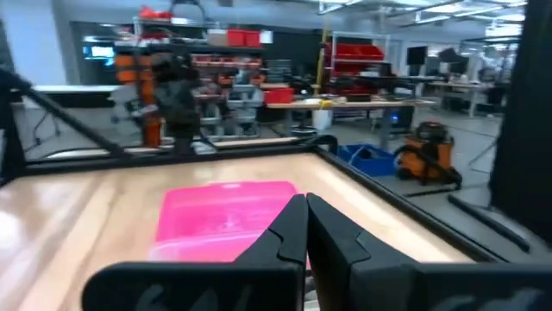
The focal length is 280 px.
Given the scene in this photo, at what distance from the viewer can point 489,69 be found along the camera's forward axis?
4609 mm

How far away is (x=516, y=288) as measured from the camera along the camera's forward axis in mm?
35

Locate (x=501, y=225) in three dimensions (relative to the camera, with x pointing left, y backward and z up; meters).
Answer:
(-1.441, -1.774, -0.443)

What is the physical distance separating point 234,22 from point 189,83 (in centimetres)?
405.3

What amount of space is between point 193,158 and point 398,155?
93.91 inches

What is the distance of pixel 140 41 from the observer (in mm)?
2120

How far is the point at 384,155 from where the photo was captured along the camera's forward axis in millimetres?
2730

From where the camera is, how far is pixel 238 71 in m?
2.079

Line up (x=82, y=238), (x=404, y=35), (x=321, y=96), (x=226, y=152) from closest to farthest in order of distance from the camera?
(x=82, y=238), (x=226, y=152), (x=321, y=96), (x=404, y=35)

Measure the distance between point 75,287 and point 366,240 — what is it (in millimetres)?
375

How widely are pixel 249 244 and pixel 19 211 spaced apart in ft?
1.364

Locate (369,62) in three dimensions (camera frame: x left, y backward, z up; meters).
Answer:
(-1.246, -3.756, 1.259)

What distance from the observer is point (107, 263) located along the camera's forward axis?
35.4 cm

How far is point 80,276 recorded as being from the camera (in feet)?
1.084

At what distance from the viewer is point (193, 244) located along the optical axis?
1.135 ft

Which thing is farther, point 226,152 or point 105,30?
point 105,30

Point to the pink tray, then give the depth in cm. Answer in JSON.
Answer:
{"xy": [226, 216], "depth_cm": 45.3}

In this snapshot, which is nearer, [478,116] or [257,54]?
[257,54]
